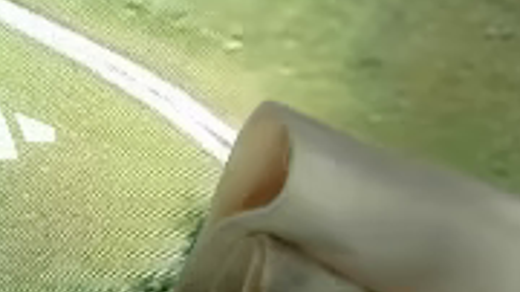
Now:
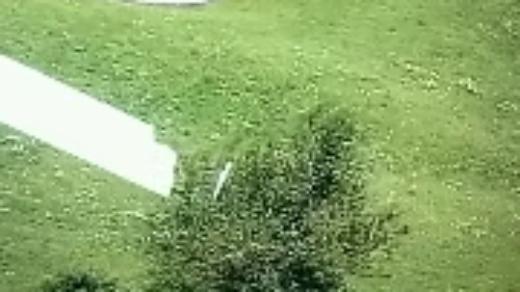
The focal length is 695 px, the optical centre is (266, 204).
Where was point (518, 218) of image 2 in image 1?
out of view
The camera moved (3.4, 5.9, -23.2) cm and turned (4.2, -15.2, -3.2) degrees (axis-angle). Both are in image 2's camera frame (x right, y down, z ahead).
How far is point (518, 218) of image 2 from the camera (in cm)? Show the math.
In image 1: out of view, so can't triangulate
Depth by eye ≈ 43.1 cm
